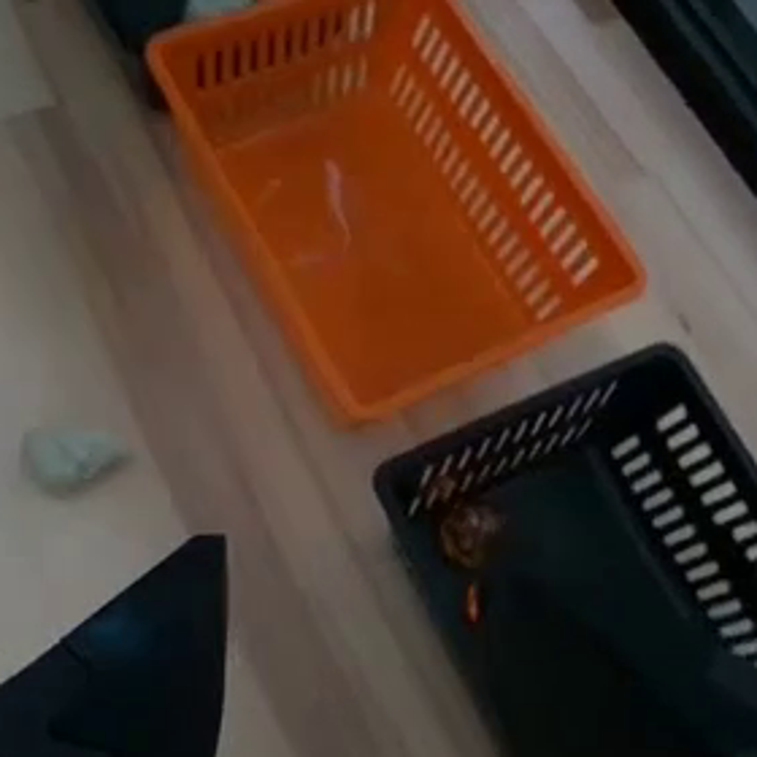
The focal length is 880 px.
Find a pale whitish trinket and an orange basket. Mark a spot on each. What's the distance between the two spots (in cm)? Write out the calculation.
Pale whitish trinket: pixel (74, 458), depth ≈ 29.1 cm
Orange basket: pixel (433, 250), depth ≈ 34.3 cm
Difference in the image plane ≈ 15.1 cm
Depth difference = 34.3 − 29.1 = 5.2 cm
Total distance = √(difference in the image plane² + depth difference²) = √(15.1² + 5.2²) = 16.0 cm
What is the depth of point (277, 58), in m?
0.33
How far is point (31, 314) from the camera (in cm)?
31.9
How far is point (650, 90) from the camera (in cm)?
38.6
